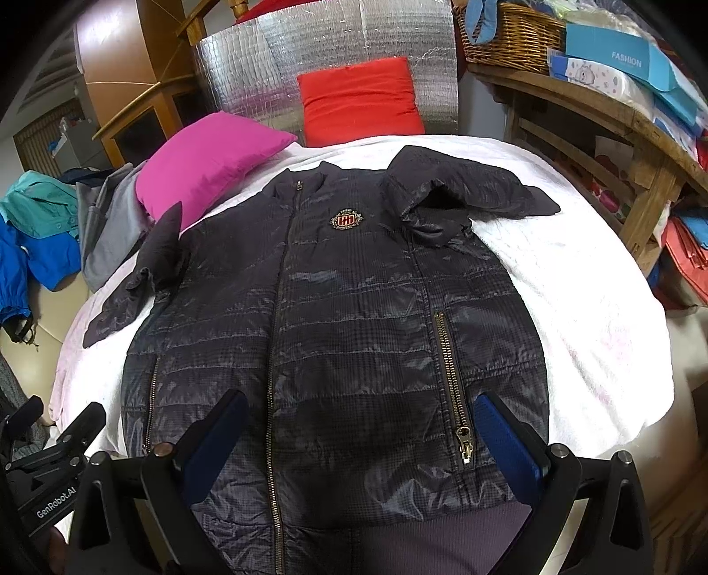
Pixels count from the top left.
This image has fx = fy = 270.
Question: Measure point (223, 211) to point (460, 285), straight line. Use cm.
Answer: ~48.0 cm

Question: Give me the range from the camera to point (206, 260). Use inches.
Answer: ~15.8 in

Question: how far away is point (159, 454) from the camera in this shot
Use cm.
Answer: ~5.9 cm

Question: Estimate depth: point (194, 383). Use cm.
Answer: ~25.5 cm

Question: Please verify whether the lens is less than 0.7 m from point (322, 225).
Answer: yep

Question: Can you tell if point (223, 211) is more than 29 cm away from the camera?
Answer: yep

